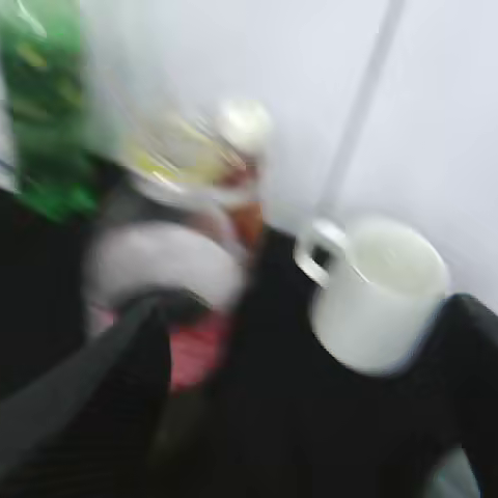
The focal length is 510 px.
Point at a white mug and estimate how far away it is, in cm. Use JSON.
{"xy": [385, 284], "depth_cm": 37.4}
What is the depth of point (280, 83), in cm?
44.4
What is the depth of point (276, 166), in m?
0.49
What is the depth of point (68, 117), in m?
0.39
